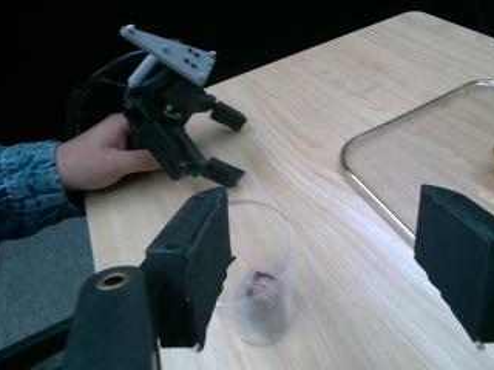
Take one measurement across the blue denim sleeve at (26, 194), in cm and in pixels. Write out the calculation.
True size ≈ 9.2 cm
Endpoints: (25, 144), (27, 235)
Size in pixels = √((27 − 25)² + (235 − 144)²) = 91 px
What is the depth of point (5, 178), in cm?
30.0
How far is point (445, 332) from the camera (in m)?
0.231
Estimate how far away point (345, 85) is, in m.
0.461
